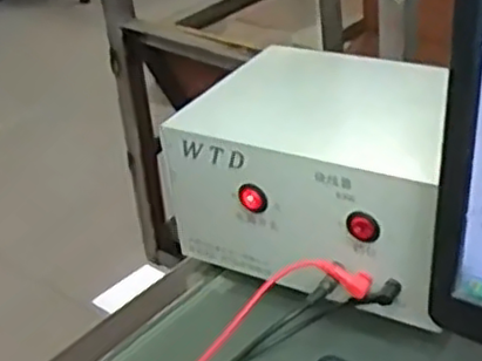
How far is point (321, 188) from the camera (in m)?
0.505
